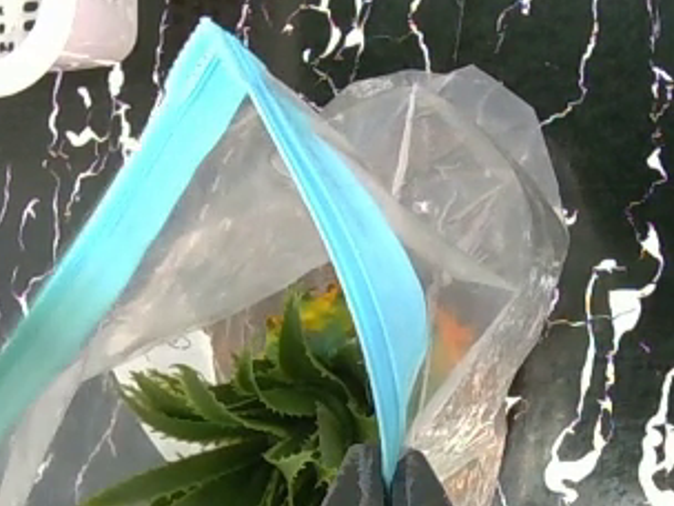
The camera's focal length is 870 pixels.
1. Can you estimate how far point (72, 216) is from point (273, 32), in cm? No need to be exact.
14 cm
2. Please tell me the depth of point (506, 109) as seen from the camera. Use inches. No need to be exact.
15 in
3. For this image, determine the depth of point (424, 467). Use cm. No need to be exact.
13 cm
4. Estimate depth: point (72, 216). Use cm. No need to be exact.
46 cm
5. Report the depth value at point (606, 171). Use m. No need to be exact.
0.37 m
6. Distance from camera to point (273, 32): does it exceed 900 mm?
no
